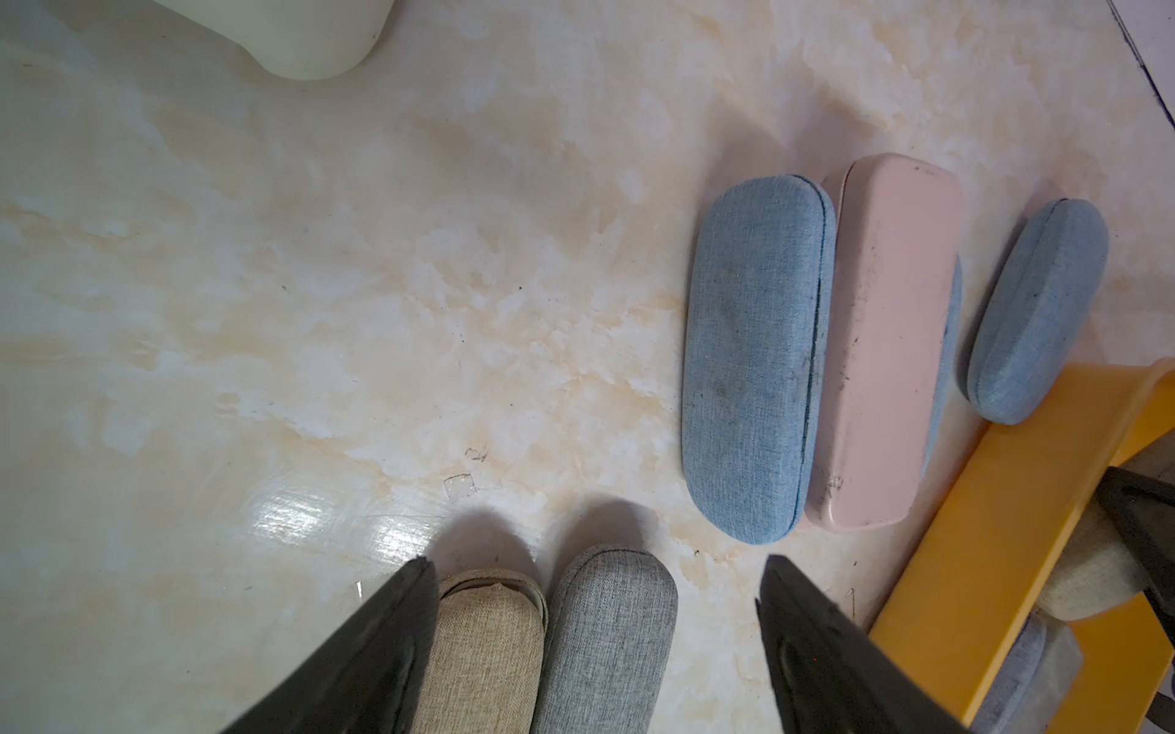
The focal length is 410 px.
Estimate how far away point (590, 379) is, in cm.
20.0
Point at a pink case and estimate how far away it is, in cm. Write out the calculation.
Pixel: (895, 197)
Edges: (874, 526), (895, 154)
Apparent span = sqrt((895 - 874)**2 + (526 - 154)**2) = 373 px
Physical span ~ 15.7 cm
Depth = focal length * physical span / apparent span = 410 * 15.7 / 373 = 17.3 cm
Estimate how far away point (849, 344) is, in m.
0.17
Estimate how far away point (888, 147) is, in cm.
24.9
